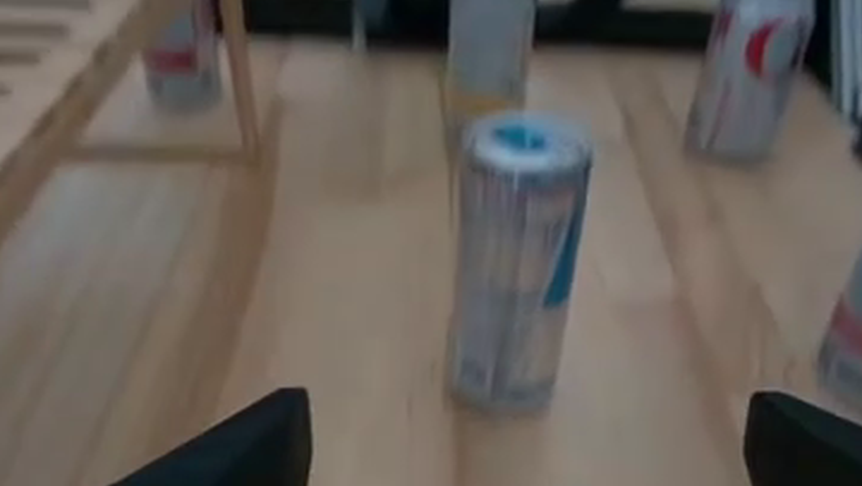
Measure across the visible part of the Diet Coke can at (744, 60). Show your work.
Actual span ~ 6.0 cm
Edge pixels: (708, 50), (793, 75)
Span in pixels = sqrt((793 - 708)**2 + (75 - 50)**2) = 89 px
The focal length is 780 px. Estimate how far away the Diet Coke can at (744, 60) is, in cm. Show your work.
Distance from the camera = focal length * actual span / span in pixels = 780 * 6.0 / 89 = 52.6 cm
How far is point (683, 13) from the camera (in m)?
0.77
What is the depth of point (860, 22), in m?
0.68
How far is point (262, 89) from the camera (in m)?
0.62
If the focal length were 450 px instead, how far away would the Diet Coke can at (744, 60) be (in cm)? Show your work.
Distance from the camera = focal length * actual span / span in pixels = 450 * 6.0 / 89 = 30.3 cm
